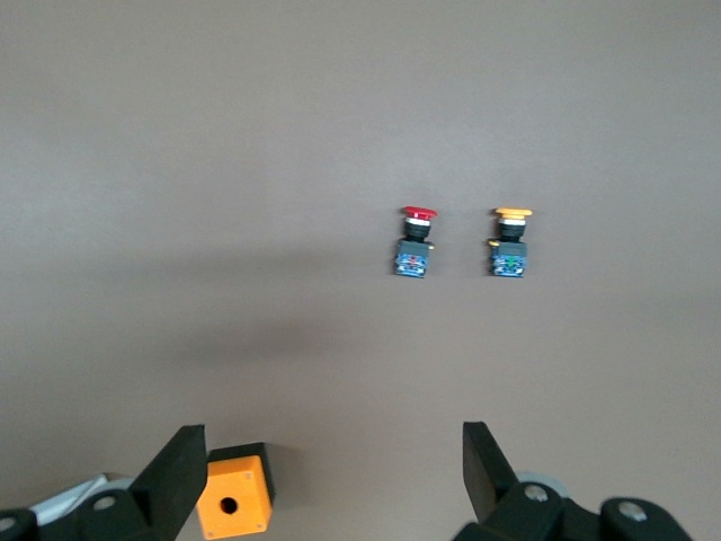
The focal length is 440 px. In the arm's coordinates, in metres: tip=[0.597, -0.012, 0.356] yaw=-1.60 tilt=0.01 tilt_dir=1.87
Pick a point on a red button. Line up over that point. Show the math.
Red button: at (415, 242)
Going straight down, the gripper lands at: (355, 286)
Gap right in the picture ≈ 0.068 m
Gap up in the picture ≈ 0.052 m
Picture right, in the arm's axes = (cos(yaw), sin(yaw)) = (cos(-1.60), sin(-1.60)) = (-0.029, -1.000)
Picture up, in the arm's axes = (-sin(yaw), cos(yaw)) = (1.000, -0.029)
Move = gap right × picture right + gap up × picture up = 0.068 × (-0.029, -1.000) + 0.052 × (1.000, -0.029) = (0.050, -0.070) m
Goal = tip + move = (0.597, -0.012) + (0.050, -0.070) = (0.647, -0.082) m
Distance to move = √(0.050² + (-0.070)²) = 0.086 m
Lined up before the move (within 0.02 m)? 0.086 ≥ 0.02, so no
